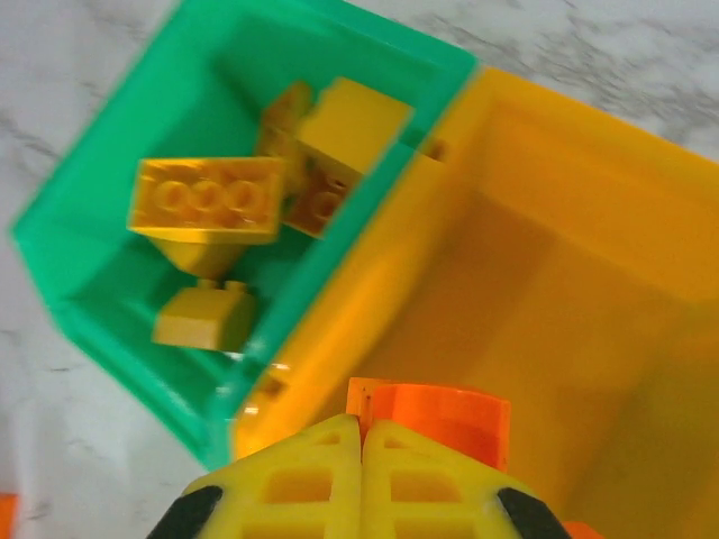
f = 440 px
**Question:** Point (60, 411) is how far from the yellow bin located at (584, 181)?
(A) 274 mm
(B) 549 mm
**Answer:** A

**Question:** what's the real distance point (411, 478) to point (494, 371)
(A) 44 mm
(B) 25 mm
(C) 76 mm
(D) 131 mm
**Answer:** D

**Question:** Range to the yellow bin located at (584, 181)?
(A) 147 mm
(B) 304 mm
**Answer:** A

